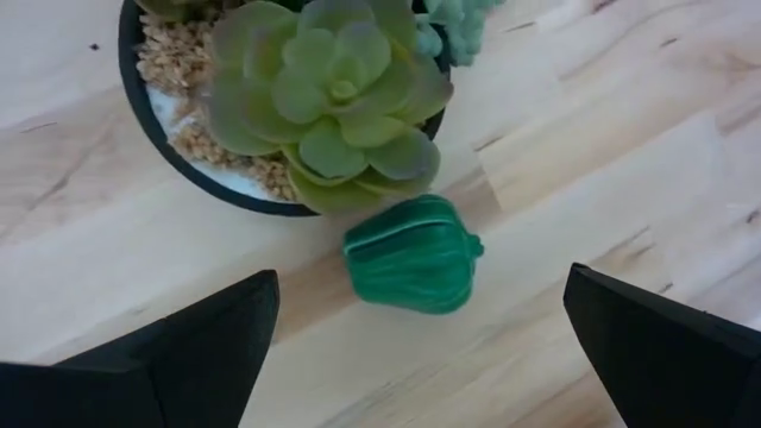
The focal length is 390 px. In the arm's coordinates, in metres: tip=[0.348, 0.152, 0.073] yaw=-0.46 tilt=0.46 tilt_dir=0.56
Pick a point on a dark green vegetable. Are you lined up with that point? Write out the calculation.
Dark green vegetable: pixel (413, 252)
Going straight down, the gripper lands at: (381, 270)
Gap right in the picture: about 0.011 m
Gap up in the picture: about 0.008 m
Picture right, in the arm's axes = (cos(yaw), sin(yaw)) = (cos(-0.46), sin(-0.46)) = (0.896, -0.444)
Picture up, in the arm's axes = (-sin(yaw), cos(yaw)) = (0.444, 0.896)
Move = gap right * picture right + gap up * picture up = 0.011 * (0.896, -0.444) + 0.008 * (0.444, 0.896) = (0.013, 0.002) m
New position = tip + move = (0.348, 0.152) + (0.013, 0.002) = (0.361, 0.154) m
Distance to move = sqrt(0.013^2 + 0.002^2) = 0.013 m
Lined up (within 0.02 m)? 0.013 < 0.02, so yes
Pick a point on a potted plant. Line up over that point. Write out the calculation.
Potted plant: pixel (322, 108)
Going straight down, the gripper lands at: (381, 270)
Gap right in the picture: about -0.028 m
Gap up in the picture: about 0.048 m
Picture right, in the arm's axes = (cos(yaw), sin(yaw)) = (cos(-0.46), sin(-0.46)) = (0.896, -0.444)
Picture up, in the arm's axes = (-sin(yaw), cos(yaw)) = (0.444, 0.896)
Move = gap right * picture right + gap up * picture up = -0.028 * (0.896, -0.444) + 0.048 * (0.444, 0.896) = (-0.004, 0.055) m
New position = tip + move = (0.348, 0.152) + (-0.004, 0.055) = (0.344, 0.207) m
Distance to move = sqrt((-0.004)^2 + 0.055^2) = 0.055 m
Lined up already (within 0.02 m)? 0.055 >= 0.02, so no
